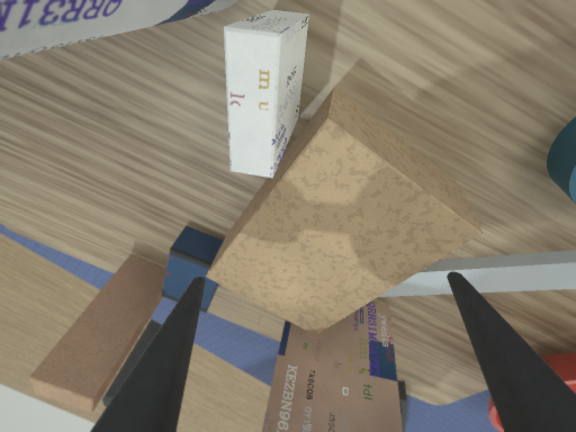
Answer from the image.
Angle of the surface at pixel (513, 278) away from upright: 90 deg
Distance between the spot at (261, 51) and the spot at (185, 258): 14.5 cm
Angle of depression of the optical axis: 51 deg
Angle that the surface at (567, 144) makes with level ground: 90 deg
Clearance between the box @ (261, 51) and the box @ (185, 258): 9.9 cm
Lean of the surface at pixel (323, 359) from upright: 0 deg
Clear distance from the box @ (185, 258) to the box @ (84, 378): 0.3 cm
